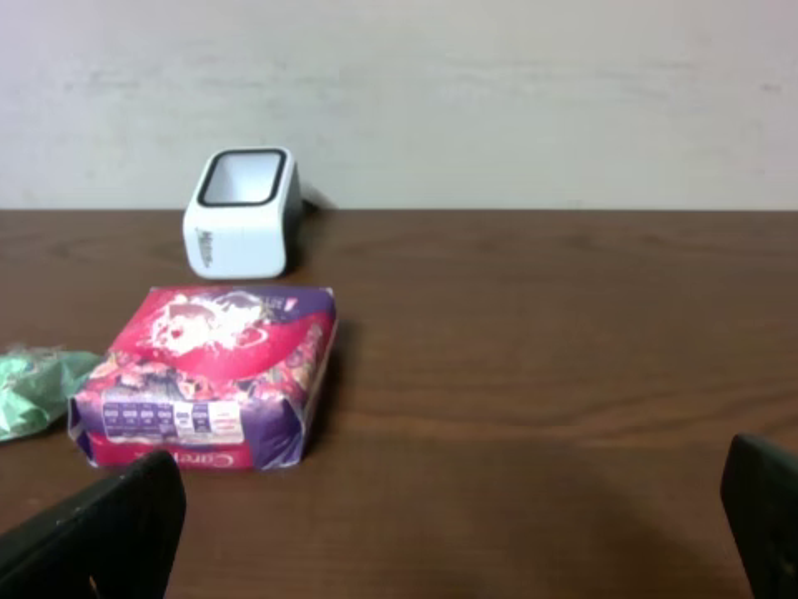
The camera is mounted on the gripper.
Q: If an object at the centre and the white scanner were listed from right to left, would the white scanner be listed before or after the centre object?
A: after
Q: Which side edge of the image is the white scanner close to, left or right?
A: left
